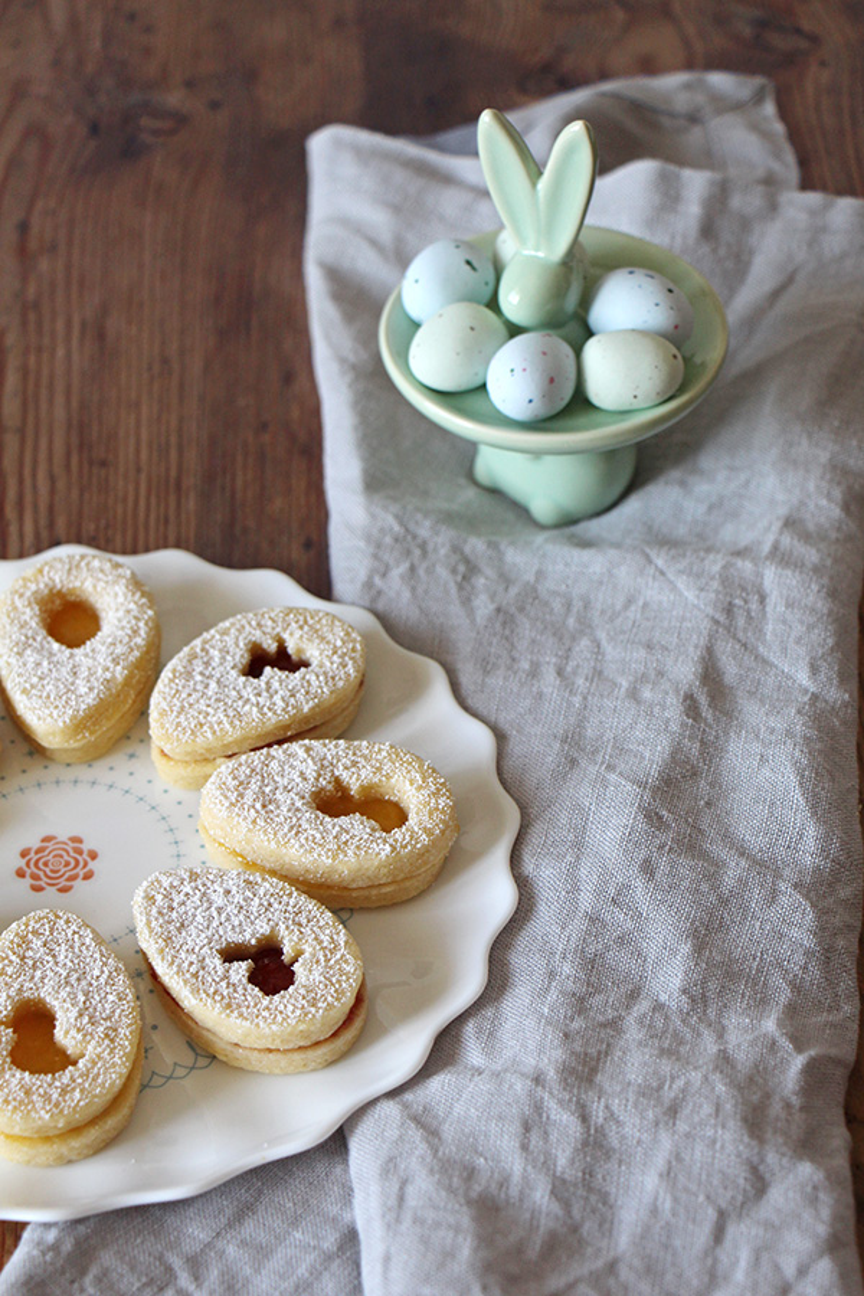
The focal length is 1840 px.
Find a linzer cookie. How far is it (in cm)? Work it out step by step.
Position in the image: (331, 820)
Opposite edges: (202, 805), (455, 831)
Apparent size = sqrt((455 - 202)^2 + (831 - 805)^2) = 254 px
Real size ≈ 7.1 cm
Distance from the camera = focal length * real size / apparent size = 1840 * 7.1 / 254 = 51.4 cm
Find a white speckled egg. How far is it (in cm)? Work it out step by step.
Position in the image: (640, 304)
Opposite edges: (591, 294), (691, 316)
Apparent size = sqrt((691 - 591)^2 + (316 - 294)^2) = 102 px
Real size ≈ 3.2 cm
Distance from the camera = focal length * real size / apparent size = 1840 * 3.2 / 102 = 57.7 cm
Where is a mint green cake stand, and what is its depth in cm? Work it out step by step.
Position in the image: (581, 432)
Opposite edges: (474, 455), (725, 317)
Apparent size = sqrt((725 - 474)^2 + (455 - 317)^2) = 286 px
Real size ≈ 9.3 cm
Distance from the camera = focal length * real size / apparent size = 1840 * 9.3 / 286 = 59.8 cm
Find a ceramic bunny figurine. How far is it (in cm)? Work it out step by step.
Position in the image: (540, 218)
Opposite edges: (500, 114), (549, 327)
Apparent size = sqrt((549 - 500)^2 + (327 - 114)^2) = 219 px
Real size ≈ 6.8 cm
Distance from the camera = focal length * real size / apparent size = 1840 * 6.8 / 219 = 57.1 cm
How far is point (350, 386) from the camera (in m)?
0.65
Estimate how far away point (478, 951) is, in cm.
50.4
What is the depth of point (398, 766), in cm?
52.7
